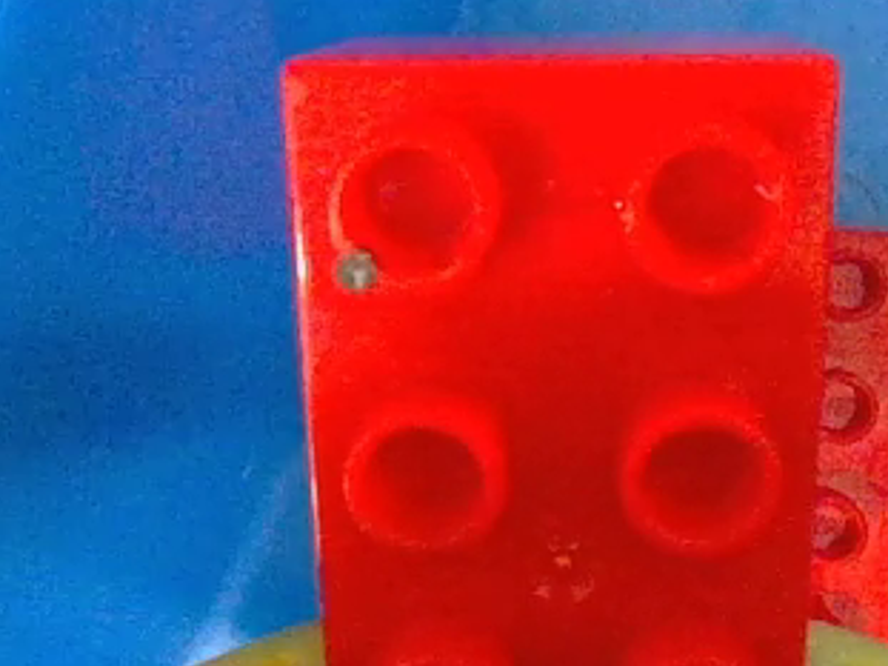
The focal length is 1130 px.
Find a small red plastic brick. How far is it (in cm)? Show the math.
Pixel: (563, 252)
Endpoints: (318, 500), (809, 500)
Size in pixels = 809 - 318 = 491 px
True size ≈ 3.0 cm
Depth = focal length * true size / size in pixels = 1130 * 3.0 / 491 = 6.9 cm
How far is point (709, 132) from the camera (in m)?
0.063
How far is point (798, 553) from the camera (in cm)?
7.0
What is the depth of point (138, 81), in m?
0.089
